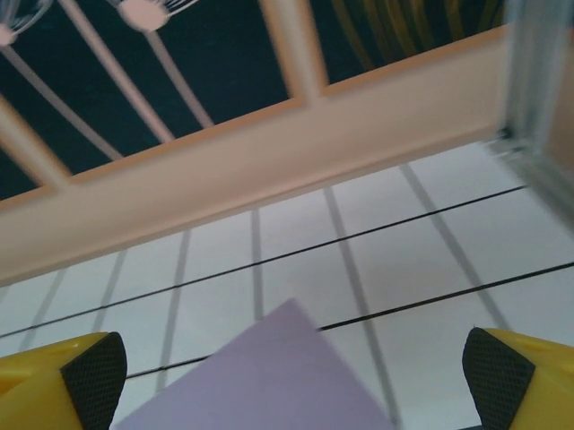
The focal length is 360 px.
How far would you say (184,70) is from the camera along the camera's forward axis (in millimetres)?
392

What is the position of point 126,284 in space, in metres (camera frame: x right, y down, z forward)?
(-0.204, 0.083, 0.447)

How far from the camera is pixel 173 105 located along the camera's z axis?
416 mm

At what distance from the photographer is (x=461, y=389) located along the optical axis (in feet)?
0.830

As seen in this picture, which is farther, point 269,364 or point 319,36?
point 319,36

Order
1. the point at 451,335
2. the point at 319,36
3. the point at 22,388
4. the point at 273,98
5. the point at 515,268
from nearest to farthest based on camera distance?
the point at 22,388, the point at 451,335, the point at 515,268, the point at 319,36, the point at 273,98

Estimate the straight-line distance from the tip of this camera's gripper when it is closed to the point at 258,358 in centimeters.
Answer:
24.6

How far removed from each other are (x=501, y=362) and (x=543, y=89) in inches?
17.58

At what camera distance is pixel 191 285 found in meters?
0.411

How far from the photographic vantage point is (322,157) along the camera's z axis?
0.473 m

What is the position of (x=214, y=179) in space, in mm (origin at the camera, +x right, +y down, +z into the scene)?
(-98, -53, 481)

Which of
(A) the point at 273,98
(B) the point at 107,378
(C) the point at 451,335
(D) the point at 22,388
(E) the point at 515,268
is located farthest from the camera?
(A) the point at 273,98

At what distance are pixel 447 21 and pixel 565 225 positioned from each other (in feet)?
0.807

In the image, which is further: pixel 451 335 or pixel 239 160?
pixel 239 160

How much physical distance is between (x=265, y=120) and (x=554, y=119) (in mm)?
338

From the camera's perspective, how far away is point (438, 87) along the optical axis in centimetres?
43.1

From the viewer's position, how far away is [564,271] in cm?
29.1

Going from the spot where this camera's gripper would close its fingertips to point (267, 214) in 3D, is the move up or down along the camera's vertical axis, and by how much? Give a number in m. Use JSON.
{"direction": "up", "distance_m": 0.040}

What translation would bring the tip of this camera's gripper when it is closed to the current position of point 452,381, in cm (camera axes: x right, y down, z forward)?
(12.0, 8.5, 16.5)

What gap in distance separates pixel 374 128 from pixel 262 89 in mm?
152

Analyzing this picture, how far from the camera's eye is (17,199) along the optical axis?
0.473 metres

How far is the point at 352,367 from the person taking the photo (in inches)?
11.33

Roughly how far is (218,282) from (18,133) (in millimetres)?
299

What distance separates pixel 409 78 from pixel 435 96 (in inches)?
1.73

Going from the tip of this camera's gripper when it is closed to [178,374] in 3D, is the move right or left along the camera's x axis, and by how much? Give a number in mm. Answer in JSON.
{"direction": "left", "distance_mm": 105}

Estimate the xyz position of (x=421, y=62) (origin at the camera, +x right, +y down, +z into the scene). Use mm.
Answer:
(158, -183, 412)

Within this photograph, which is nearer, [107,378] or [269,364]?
[107,378]
